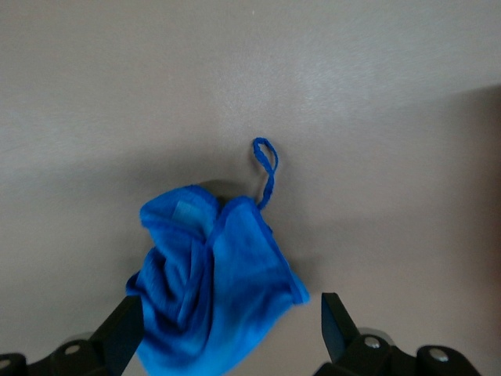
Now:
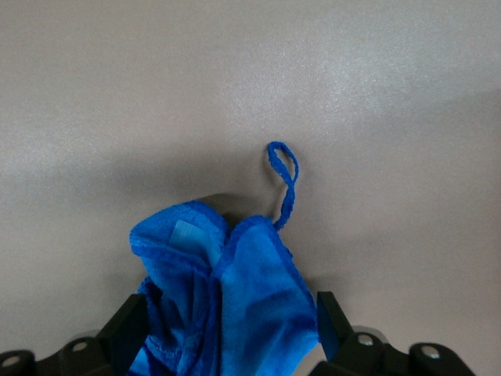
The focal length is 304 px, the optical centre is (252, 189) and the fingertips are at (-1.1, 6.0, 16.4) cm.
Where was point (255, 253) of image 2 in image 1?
[241, 227]
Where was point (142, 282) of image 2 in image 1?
[148, 252]
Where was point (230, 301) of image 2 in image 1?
[221, 264]
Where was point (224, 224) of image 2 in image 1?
[216, 203]
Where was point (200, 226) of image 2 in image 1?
[197, 205]
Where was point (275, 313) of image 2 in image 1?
[257, 278]
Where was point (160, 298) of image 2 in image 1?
[164, 263]
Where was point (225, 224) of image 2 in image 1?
[217, 203]
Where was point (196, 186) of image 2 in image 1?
[194, 173]
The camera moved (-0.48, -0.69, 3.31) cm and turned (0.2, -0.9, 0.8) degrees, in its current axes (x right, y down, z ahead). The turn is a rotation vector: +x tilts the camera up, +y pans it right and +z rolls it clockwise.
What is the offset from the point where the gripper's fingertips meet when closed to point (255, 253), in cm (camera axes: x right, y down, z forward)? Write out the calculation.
Match in image 1: (241, 227)
Lens distortion: small
Corrected for the turn = (241, 227) rotated by (-0.2, 0.9, -0.8) degrees = (246, 228)
Disparity in y = 228 − 253 = -25 px
Pixels from centre = 228 − 189 = 39 px
Depth = (focal length × move down − pixels from centre × move ahead) / disparity = (304 × (-0.69) − 39 × 3.31) / (-25) = (-209.76 − 129.09) / (-25) = -338.85 / (-25) = 13.6 cm
Right of the camera = (x − centre x) × depth / focal length = (255 − 252) × 13.6 / 304 = 0.1 cm
Down from the camera = (y − centre y) × depth / focal length = (253 − 189) × 13.6 / 304 = 2.9 cm
Offset = (right, down, depth) − fingertips = (0.1, 2.9, 13.6) − (-1.1, 6.0, 16.4) = (1.2, -3.1, -2.8) cm
If I closed now, would that point be between the fingertips? no
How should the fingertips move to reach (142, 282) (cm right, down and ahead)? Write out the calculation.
Match in image 1: (148, 252)
Lens distortion: small
Corrected for the turn = (148, 252) rotated by (-0.2, 0.9, -0.8) degrees = (154, 254)
Disparity in y = 254 − 282 = -28 px
Pixels from centre = 254 − 189 = 65 px
Depth = (focal length × move down − pixels from centre × move ahead) / disparity = (304 × (-0.69) − 65 × 3.31) / (-28) = (-209.76 − 215.15) / (-28) = -424.91 / (-28) = 15.2 cm
Right of the camera = (x − centre x) × depth / focal length = (142 − 252) × 15.2 / 304 = -5.5 cm
Down from the camera = (y − centre y) × depth / focal length = (282 − 189) × 15.2 / 304 = 4.6 cm
Offset = (right, down, depth) − fingertips = (-5.5, 4.6, 15.2) − (-1.1, 6.0, 16.4) = (-4.4, -1.4, -1.2) cm
If I closed now, would that point be between the fingertips? maybe
